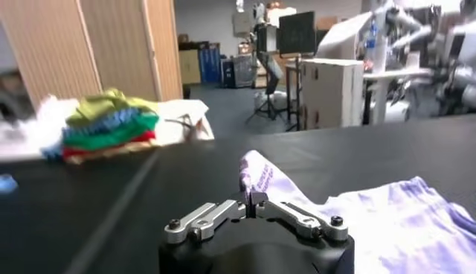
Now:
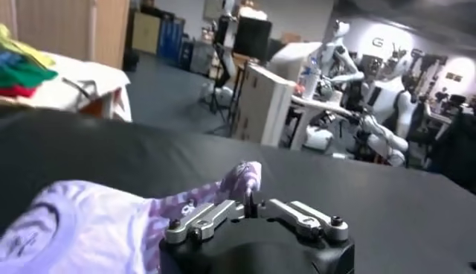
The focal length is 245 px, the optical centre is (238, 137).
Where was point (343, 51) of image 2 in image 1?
[397, 11]
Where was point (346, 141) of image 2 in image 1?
[428, 108]
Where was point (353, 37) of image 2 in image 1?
out of view
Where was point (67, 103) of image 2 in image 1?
[179, 137]
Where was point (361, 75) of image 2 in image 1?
[427, 30]
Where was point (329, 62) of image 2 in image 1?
[384, 29]
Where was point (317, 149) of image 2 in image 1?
[396, 122]
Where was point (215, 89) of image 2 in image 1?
[268, 96]
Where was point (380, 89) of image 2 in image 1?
[464, 35]
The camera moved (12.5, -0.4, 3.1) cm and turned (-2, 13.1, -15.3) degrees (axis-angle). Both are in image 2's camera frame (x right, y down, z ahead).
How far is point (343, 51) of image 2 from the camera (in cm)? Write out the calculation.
Match in image 1: (397, 11)
Lens distortion: small
Without the rotation = (397, 11) rotated by (2, -13.1, 15.3) degrees = (353, 51)
Parallax in x = 353 - 343 = 10 px
Pixels from centre = 353 - 238 = 115 px
Depth = (focal length · move right - pixels from centre · move ahead) / parallax = (245 · 12.5 - 115 · 3.1) / 10 = (3062.5 - 356.5) / 10 = 2706 / 10 = 270.6 cm
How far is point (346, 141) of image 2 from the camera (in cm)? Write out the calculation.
Match in image 1: (428, 108)
Lens distortion: small
Without the rotation = (428, 108) rotated by (2, -13.1, 15.3) degrees = (353, 142)
Parallax in x = 353 - 346 = 7 px, too small to triangulate
Depth ≈ 374.9 cm
